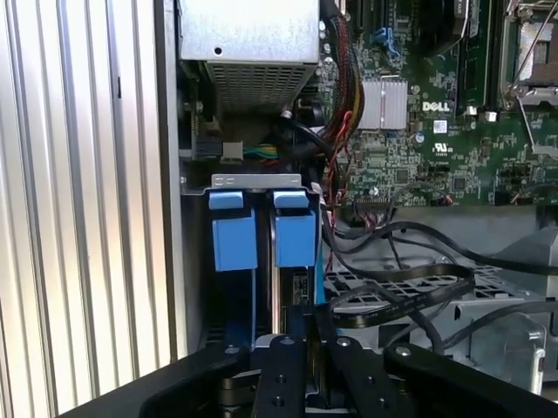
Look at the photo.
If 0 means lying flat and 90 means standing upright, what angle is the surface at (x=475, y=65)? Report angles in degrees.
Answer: 78°
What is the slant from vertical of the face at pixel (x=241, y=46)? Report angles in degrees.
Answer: 87°
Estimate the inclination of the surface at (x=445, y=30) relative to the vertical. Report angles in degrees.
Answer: 5°
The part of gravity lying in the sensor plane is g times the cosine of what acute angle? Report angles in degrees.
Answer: 81°
